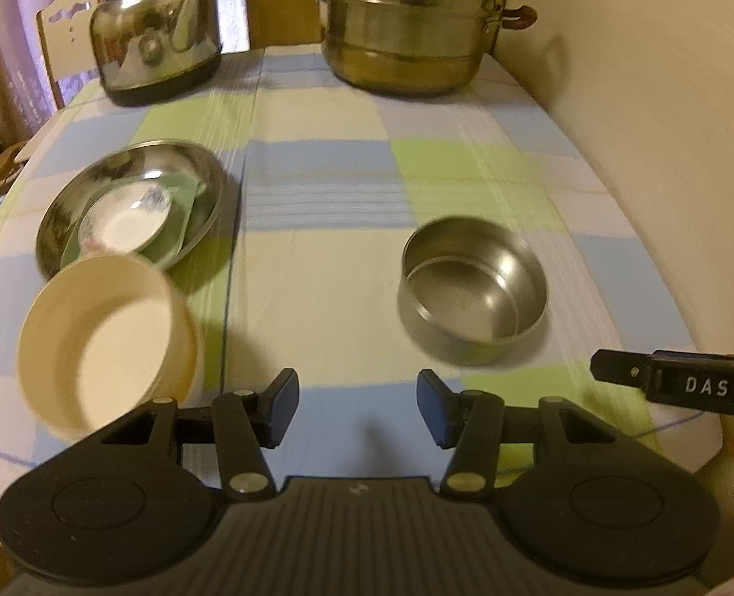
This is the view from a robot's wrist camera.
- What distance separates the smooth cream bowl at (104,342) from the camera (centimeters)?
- 21.1 cm
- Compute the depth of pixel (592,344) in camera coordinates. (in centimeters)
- 28.6 cm
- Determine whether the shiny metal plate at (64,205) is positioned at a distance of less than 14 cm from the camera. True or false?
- false
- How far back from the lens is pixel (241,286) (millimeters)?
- 295 mm
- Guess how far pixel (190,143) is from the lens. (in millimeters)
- 343 mm
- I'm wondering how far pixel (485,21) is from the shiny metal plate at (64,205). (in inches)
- 22.5 in
